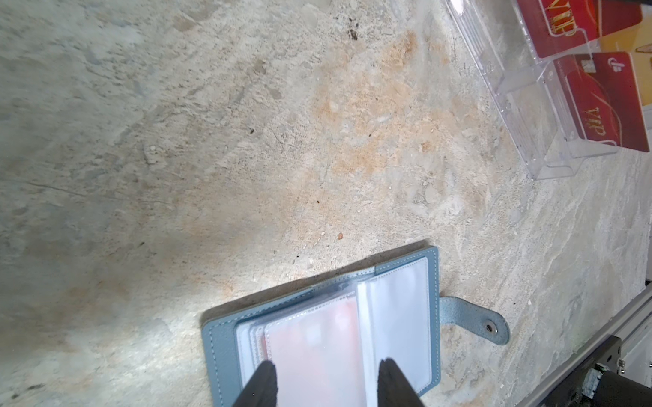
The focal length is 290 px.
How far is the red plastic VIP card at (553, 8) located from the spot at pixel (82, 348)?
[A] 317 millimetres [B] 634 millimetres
A
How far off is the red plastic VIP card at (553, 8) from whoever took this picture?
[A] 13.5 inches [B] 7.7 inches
B
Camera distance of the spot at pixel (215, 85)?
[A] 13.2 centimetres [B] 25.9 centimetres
A
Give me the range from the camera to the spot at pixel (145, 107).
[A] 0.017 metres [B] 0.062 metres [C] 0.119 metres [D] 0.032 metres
C
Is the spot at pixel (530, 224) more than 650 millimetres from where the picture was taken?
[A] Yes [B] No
B
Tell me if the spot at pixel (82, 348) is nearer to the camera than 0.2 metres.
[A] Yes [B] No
A
